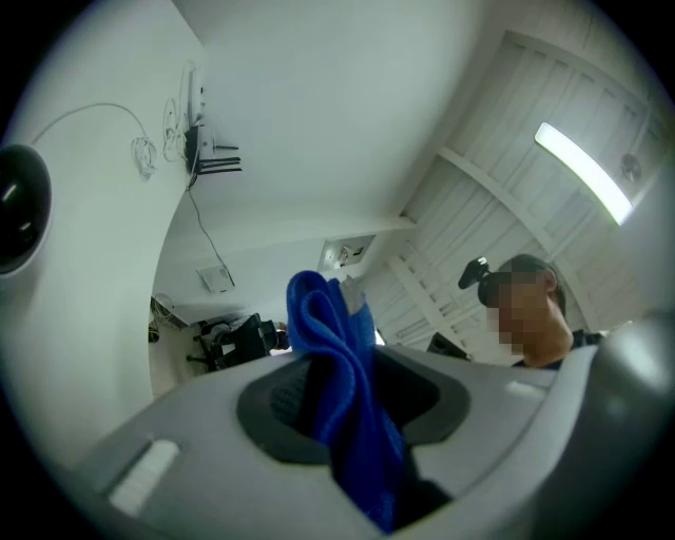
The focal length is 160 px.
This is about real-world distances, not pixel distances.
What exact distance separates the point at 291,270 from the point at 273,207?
568 mm

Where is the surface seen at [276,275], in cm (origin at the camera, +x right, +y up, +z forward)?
(-56.5, -8.0, 131.8)

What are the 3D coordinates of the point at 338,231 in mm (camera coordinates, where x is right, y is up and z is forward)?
(-32, 293, 1300)

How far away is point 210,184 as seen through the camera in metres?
0.677

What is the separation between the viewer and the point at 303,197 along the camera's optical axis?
3.545ft

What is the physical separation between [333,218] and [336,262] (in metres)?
0.458

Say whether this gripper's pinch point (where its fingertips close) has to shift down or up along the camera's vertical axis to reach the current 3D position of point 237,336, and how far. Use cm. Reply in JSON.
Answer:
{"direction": "down", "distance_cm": 70.1}

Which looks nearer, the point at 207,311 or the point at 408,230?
the point at 207,311

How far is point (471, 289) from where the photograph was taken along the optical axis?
1457mm

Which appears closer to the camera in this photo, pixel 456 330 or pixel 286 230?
pixel 286 230

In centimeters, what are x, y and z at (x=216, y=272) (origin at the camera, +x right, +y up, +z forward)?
(-86.0, -4.2, 92.6)

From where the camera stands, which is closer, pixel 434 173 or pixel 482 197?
pixel 482 197

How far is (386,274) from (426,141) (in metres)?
1.883

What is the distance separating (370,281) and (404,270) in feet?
2.693

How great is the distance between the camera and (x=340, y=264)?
169.3cm

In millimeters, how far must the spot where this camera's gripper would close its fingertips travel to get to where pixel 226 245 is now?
1085

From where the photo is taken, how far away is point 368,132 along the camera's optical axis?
86.9cm

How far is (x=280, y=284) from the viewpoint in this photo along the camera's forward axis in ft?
4.747

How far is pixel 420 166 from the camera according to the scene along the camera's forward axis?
4.336 feet

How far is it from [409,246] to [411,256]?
0.148 meters

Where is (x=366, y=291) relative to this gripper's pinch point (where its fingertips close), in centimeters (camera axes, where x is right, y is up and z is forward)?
(47.0, -43.6, 293.0)

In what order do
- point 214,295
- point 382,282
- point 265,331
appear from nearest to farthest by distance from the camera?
point 214,295 < point 265,331 < point 382,282

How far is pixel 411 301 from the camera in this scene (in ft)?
7.185

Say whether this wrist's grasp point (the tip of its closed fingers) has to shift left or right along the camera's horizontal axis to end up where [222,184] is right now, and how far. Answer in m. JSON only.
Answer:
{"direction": "left", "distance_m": 0.691}

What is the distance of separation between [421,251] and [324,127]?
1.744 metres

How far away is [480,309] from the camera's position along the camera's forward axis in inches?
55.23

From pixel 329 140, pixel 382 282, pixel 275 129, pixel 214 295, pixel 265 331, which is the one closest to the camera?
pixel 275 129
